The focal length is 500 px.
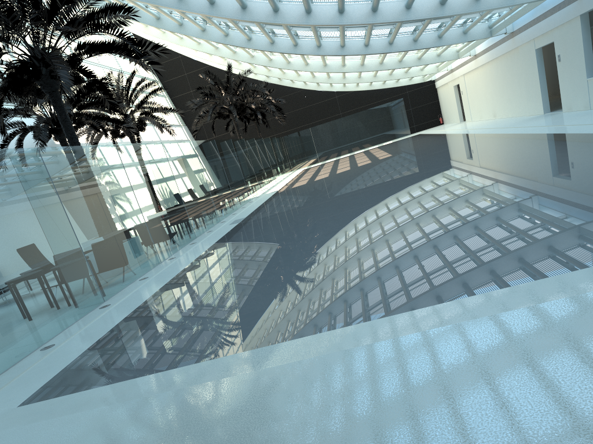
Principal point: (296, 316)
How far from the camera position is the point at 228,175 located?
63.2 feet

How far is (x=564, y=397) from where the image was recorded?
2.41 m

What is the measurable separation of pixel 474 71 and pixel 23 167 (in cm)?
2564

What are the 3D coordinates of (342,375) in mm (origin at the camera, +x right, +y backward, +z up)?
(304, -3334, -395)

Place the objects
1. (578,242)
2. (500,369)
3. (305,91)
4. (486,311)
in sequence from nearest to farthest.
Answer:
1. (500,369)
2. (486,311)
3. (578,242)
4. (305,91)

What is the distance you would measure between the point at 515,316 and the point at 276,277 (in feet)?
12.6

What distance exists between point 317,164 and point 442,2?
2415 cm

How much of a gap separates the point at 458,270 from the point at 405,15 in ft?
42.1

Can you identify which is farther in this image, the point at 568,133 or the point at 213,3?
the point at 213,3

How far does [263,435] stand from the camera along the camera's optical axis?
9.54ft

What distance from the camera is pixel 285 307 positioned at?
17.6 feet

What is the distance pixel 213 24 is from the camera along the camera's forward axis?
1853 cm

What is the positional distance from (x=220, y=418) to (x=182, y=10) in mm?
15566

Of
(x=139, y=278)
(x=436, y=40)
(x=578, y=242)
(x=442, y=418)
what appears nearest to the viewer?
(x=442, y=418)

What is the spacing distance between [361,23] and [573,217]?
39.6ft

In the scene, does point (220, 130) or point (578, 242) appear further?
point (220, 130)

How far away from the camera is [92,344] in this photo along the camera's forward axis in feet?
20.8

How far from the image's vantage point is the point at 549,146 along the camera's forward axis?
10761mm

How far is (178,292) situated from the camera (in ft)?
25.8

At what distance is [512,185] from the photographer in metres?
7.97

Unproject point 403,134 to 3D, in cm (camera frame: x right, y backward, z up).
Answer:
(797, -3745, 1348)

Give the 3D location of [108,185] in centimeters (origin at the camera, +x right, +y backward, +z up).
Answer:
(-367, -984, 254)

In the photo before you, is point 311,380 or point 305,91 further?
point 305,91
